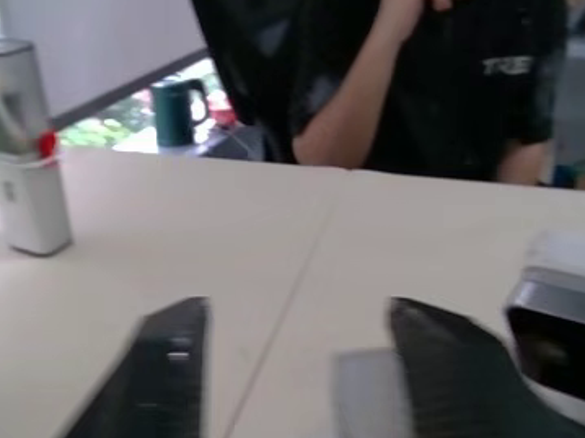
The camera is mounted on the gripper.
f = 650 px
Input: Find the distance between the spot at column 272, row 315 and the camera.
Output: 52.0 centimeters
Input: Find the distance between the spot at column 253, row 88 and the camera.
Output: 118.3 centimeters
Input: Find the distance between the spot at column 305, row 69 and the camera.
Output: 96.9 centimeters
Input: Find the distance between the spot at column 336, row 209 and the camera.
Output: 70.7 centimeters
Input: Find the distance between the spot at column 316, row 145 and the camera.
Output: 96.0 centimeters
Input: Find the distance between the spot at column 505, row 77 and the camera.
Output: 98.0 centimeters
